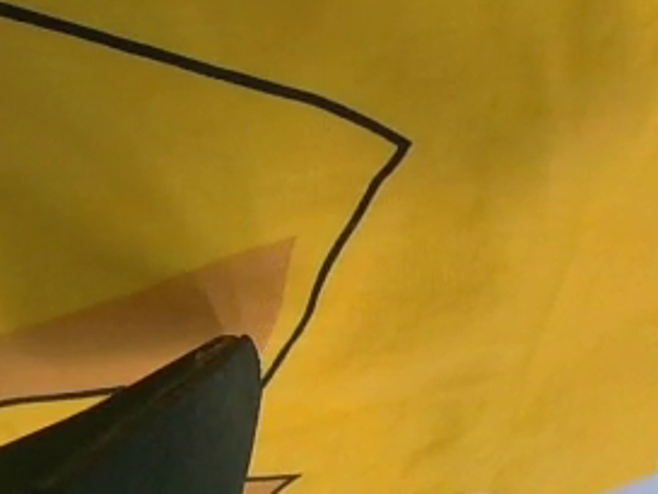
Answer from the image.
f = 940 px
Which is farther from the spot the photo was taken from, point [47, 107] or point [403, 451]?
Point [403, 451].

Which of these is closer to the viewer: point [157, 478] or point [377, 63]?
Point [157, 478].

Which of these is closer to the viewer: point [396, 61] or point [639, 473]?
Point [396, 61].

Say how far the mat seen at [495, 18] is from point [128, 292].
2.9 inches.

What is the distance between the camera and the mat seen at [495, 18]?
5.8 inches.

